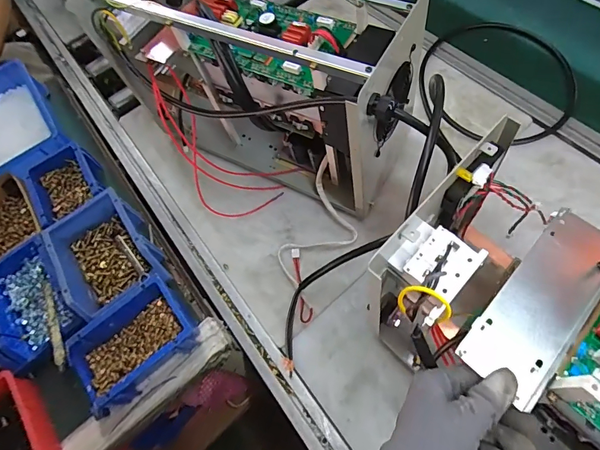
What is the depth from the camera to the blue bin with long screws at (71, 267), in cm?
59.9
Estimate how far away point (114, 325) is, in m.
0.50
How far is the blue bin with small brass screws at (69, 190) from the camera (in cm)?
68.0
